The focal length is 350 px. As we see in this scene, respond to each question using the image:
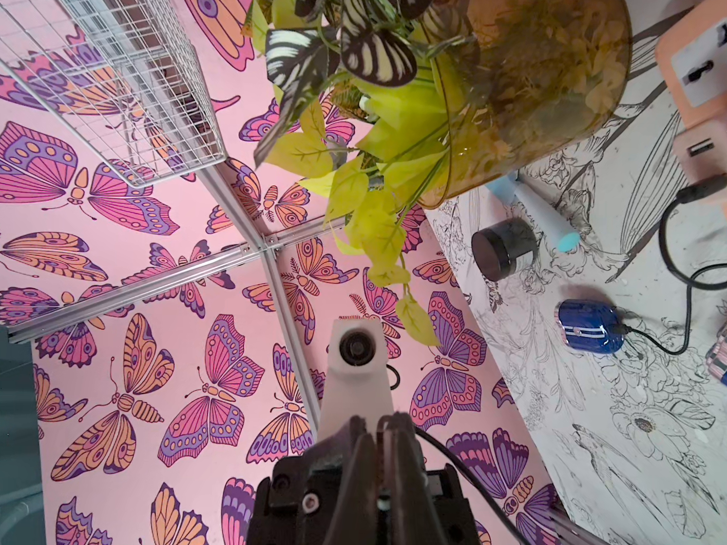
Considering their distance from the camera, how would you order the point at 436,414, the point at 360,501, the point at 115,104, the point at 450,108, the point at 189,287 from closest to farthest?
the point at 360,501 < the point at 450,108 < the point at 115,104 < the point at 436,414 < the point at 189,287

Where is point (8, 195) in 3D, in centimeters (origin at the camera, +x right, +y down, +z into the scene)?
(-50.3, -10.3, 51.8)

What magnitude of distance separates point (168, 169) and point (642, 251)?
64.9cm

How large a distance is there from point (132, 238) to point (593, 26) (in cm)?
77.3

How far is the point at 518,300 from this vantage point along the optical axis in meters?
0.54

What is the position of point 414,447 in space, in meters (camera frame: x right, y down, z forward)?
(0.014, 0.042, 0.092)

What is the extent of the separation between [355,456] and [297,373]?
2.396 feet

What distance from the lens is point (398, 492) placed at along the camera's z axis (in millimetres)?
74

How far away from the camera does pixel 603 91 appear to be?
25.9 centimetres

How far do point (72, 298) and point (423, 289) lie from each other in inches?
31.06

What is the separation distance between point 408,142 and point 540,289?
0.33 metres

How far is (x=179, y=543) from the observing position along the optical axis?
0.72 meters

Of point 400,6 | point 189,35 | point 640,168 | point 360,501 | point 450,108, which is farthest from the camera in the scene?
point 189,35

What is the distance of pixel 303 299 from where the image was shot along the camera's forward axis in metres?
0.85

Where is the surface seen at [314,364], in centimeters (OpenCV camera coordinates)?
(-11.0, 19.4, 81.3)

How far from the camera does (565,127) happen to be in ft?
0.89

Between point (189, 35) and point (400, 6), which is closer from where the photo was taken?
point (400, 6)

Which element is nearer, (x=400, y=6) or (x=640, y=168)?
(x=400, y=6)

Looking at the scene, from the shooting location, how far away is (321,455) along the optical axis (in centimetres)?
15.6

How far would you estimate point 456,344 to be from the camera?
0.82 meters

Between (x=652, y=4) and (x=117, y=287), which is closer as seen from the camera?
(x=652, y=4)

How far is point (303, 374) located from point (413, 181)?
610 millimetres

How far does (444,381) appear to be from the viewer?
79.7 cm
